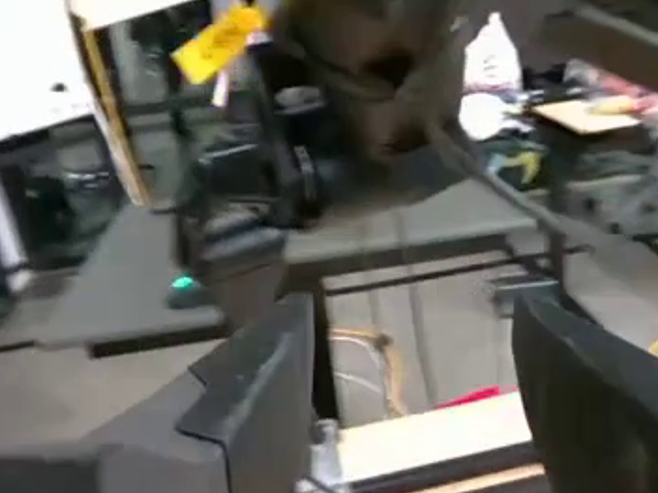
The surface at column 630, row 158 appears at a camera distance of 10.6 ft.
Looking at the surface at column 306, row 42 and the surface at column 184, row 19, the camera sits closer to the surface at column 306, row 42.
The camera sees the surface at column 77, row 373 at a depth of 8.2 ft.
The distance between the camera and the surface at column 486, row 122 comes out to 9.3 ft.
The image puts the surface at column 105, row 94 at a depth of 9.4 ft.
The estimated distance from the surface at column 630, row 158 to the surface at column 105, row 94 is 9.1 ft.
In camera coordinates, the surface at column 533, row 90 has a depth of 8.9 ft.
